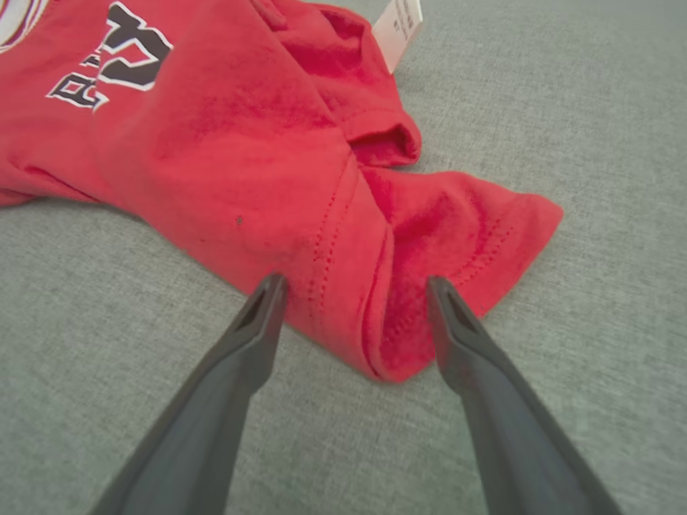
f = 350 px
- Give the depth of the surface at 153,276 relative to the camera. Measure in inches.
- It's about 5.1 inches away.
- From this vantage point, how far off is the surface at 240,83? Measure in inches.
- Roughly 4.9 inches.
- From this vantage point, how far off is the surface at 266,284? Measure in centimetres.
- 10.0 centimetres.
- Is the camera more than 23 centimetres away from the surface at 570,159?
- No.
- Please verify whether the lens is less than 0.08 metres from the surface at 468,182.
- No.
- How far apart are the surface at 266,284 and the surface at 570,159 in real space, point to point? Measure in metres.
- Best guess: 0.131 metres.
